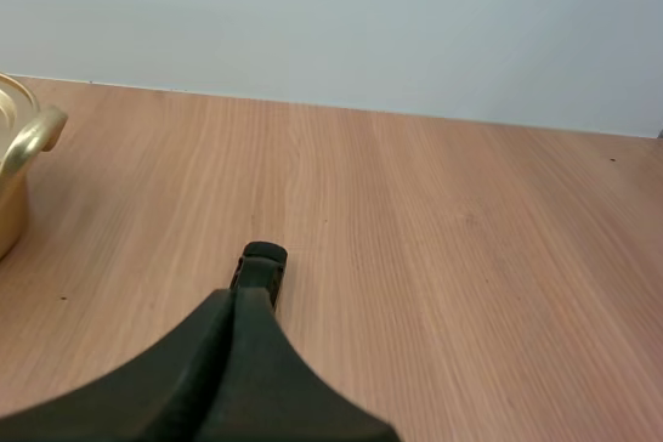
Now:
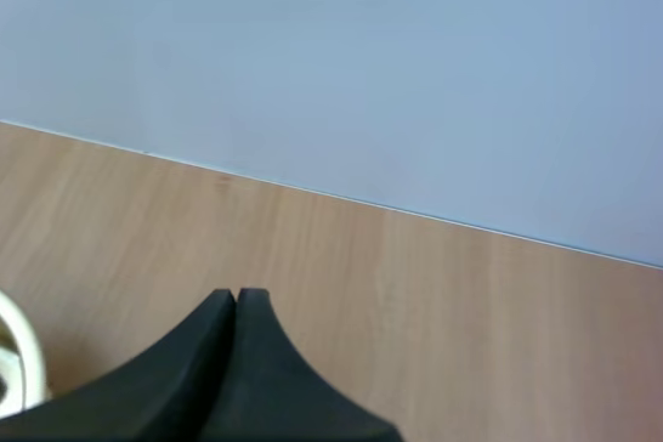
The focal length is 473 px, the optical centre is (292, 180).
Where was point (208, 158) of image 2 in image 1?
[145, 76]
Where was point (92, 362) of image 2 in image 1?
[58, 180]
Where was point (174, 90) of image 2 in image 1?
[122, 1]
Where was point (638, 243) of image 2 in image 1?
[464, 99]
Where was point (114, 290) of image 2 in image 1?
[73, 145]
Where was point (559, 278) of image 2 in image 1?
[420, 128]
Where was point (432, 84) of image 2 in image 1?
out of view
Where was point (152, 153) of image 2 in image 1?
[96, 80]
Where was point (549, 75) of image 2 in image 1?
out of view
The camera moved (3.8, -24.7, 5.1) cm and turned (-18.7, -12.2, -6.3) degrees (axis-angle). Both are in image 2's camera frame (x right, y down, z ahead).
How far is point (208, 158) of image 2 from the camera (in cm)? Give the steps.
Match in image 1: (145, 76)
Lens distortion: small
Without the rotation = (145, 76) rotated by (18.7, 12.2, 6.3) degrees = (260, -109)
Parallax in y = -109 - 158 = -267 px
Pixels from centre = -109 - 180 = -289 px
Depth = (focal length * move down - pixels from centre * move ahead) / parallax = (473 * (-24.7) - (-289) * 5.1) / (-267) = (-11683.1 - (-1473.9)) / (-267) = -10209.2 / (-267) = 38.2 cm
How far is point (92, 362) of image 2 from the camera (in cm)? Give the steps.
Match in image 1: (58, 180)
Lens distortion: small
Without the rotation = (58, 180) rotated by (18.7, 12.2, 6.3) degrees = (173, 6)
Parallax in y = 6 - 362 = -356 px
Pixels from centre = 6 - 180 = -174 px
Depth = (focal length * move down - pixels from centre * move ahead) / parallax = (473 * (-24.7) - (-174) * 5.1) / (-356) = (-11683.1 - (-887.4)) / (-356) = -10795.7 / (-356) = 30.3 cm
